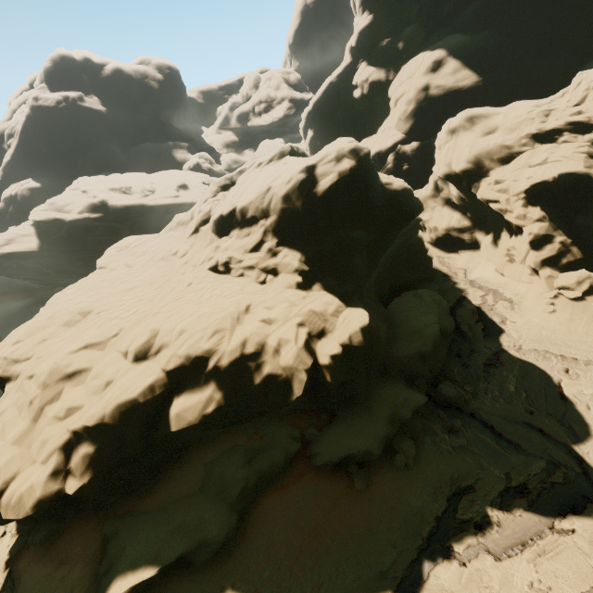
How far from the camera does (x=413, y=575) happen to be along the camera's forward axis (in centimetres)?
869

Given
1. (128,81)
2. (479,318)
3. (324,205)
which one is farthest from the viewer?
(128,81)

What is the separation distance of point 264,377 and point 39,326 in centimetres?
1236

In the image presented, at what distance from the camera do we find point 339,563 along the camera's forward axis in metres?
9.11

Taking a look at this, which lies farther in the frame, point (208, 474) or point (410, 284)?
point (410, 284)

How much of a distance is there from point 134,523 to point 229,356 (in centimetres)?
673

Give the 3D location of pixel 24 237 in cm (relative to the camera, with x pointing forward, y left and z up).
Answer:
(3847, 3528, 763)

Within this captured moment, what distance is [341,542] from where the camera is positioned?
9523mm

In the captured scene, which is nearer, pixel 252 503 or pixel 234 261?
pixel 252 503

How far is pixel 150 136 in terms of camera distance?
3027 inches

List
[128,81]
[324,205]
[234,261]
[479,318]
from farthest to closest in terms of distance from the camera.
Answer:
[128,81] → [479,318] → [234,261] → [324,205]

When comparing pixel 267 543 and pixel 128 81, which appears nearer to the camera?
pixel 267 543

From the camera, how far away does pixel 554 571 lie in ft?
26.1

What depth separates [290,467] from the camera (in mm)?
11141

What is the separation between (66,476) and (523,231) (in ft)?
84.7

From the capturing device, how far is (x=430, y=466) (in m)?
10.9

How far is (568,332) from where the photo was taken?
15.2 metres

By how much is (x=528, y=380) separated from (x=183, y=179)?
176ft

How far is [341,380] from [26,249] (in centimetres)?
4493

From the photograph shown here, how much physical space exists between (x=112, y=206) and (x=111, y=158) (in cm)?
3212

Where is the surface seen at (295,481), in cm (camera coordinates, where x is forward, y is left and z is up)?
(1081, 5, -674)

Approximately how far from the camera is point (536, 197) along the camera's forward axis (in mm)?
18500

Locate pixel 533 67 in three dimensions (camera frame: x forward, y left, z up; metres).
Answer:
(26.78, -21.38, 20.71)
